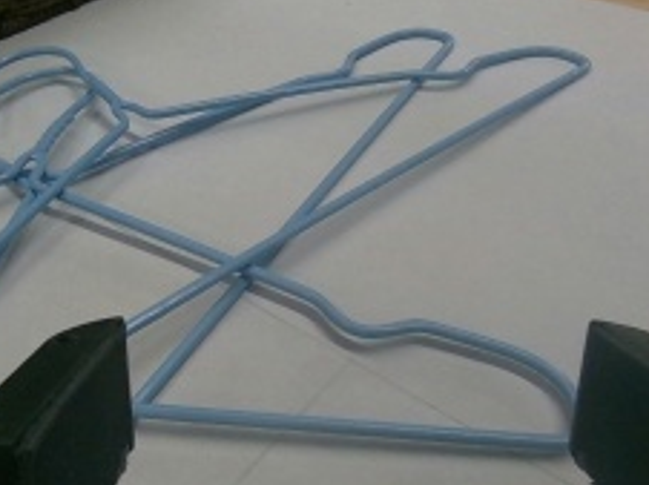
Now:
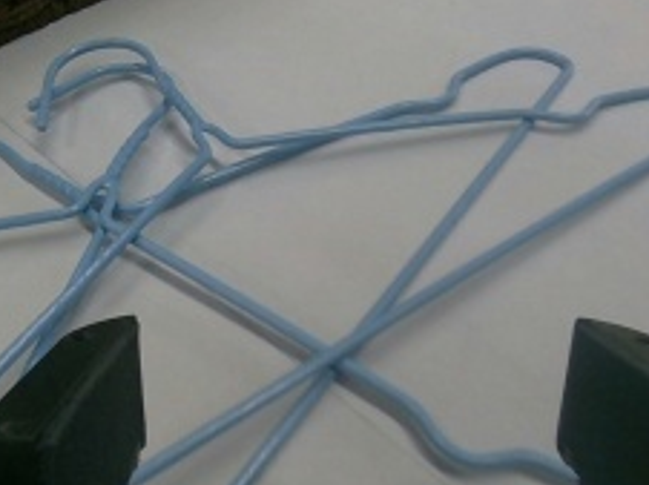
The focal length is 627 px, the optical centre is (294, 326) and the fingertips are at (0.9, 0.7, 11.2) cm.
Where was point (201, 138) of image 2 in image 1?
[121, 114]
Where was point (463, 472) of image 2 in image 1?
[366, 346]
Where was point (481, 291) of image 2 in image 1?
[377, 209]
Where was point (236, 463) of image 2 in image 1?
[159, 359]
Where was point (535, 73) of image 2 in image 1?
[421, 47]
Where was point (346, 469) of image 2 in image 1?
[258, 354]
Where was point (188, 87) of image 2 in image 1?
[110, 81]
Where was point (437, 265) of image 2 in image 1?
[338, 193]
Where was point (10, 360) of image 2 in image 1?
out of view
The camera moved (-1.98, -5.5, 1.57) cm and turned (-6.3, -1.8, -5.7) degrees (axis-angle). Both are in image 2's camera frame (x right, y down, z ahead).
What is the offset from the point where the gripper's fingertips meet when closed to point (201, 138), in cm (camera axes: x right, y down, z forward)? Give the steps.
Match in image 1: (121, 114)
Lens distortion: small
Corrected for the turn = (121, 114) rotated by (6.3, 1.8, 5.7) degrees = (161, 20)
Parallax in y = 20 - 138 = -118 px
Pixels from centre = 20 - 326 = -306 px
Depth = (focal length · move down - pixels from centre · move ahead) / parallax = (627 · (-5.5) - (-306) · 1.57) / (-118) = (-3448.5 - (-480.42)) / (-118) = -2968.08 / (-118) = 25.2 cm
Right of the camera = (x - centre x) · depth / focal length = (201 - 294) · 25.2 / 627 = -3.7 cm
Down from the camera = (y - centre y) · depth / focal length = (138 - 326) · 25.2 / 627 = -7.6 cm
From the fingertips = (right, down, depth) - fingertips = (-3.7, -7.6, 25.2) - (0.9, 0.7, 11.2) = (-4.6, -8.3, 14.0) cm
Between the fingers? no
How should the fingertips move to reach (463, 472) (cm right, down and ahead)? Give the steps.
Match in image 1: (366, 346)
Lens distortion: small
Corrected for the turn = (366, 346) rotated by (6.3, 1.8, 5.7) degrees = (387, 285)
Parallax in y = 285 - 472 = -187 px
Pixels from centre = 285 - 326 = -41 px
Depth = (focal length · move down - pixels from centre · move ahead) / parallax = (627 · (-5.5) - (-41) · 1.57) / (-187) = (-3448.5 - (-64.37)) / (-187) = -3384.13 / (-187) = 18.1 cm
Right of the camera = (x - centre x) · depth / focal length = (463 - 294) · 18.1 / 627 = 4.9 cm
Down from the camera = (y - centre y) · depth / focal length = (472 - 326) · 18.1 / 627 = 4.2 cm
From the fingertips = (right, down, depth) - fingertips = (4.9, 4.2, 18.1) - (0.9, 0.7, 11.2) = (4.0, 3.5, 6.9) cm
Between the fingers? no
